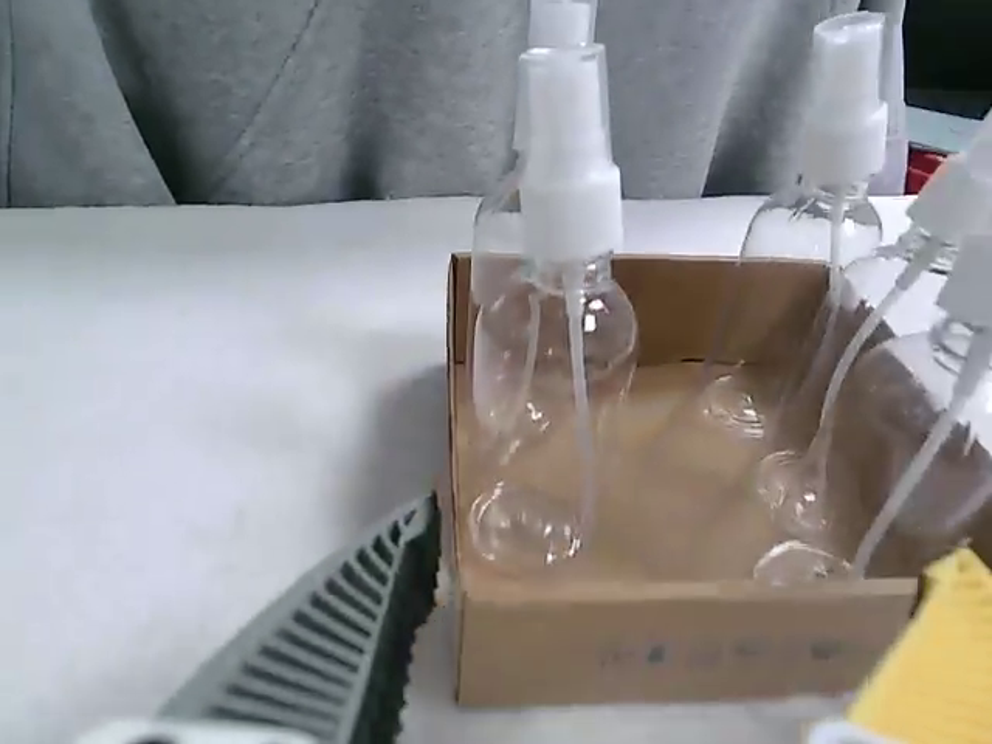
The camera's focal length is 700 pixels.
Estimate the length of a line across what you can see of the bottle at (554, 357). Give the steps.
Real size: about 14.1 cm
Edges: (549, 564), (563, 48)
Apparent size = sqrt((563 - 549)^2 + (564 - 48)^2) = 516 px
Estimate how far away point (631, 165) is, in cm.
39.0
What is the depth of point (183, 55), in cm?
32.4
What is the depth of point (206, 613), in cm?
18.7
